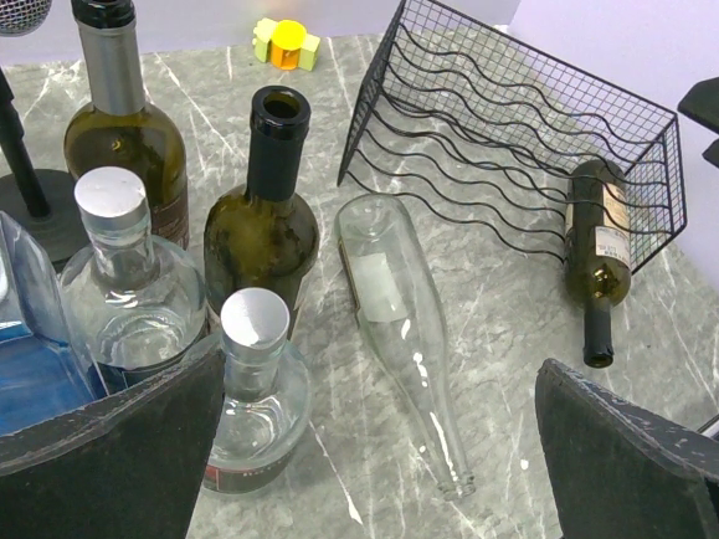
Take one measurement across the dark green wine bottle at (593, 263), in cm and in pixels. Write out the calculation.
Physical size ~ 7.2 cm
Edges: (565, 263), (631, 263)
Apparent size = 631 - 565 = 66 px
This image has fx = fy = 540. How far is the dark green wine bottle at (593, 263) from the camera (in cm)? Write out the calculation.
Distance from the camera = focal length * physical size / apparent size = 540 * 7.2 / 66 = 58.9 cm
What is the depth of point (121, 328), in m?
0.34
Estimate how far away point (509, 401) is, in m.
0.56
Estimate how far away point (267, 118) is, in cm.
26.1
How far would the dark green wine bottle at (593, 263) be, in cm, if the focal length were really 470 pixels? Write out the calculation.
Distance from the camera = focal length * physical size / apparent size = 470 * 7.2 / 66 = 51.3 cm
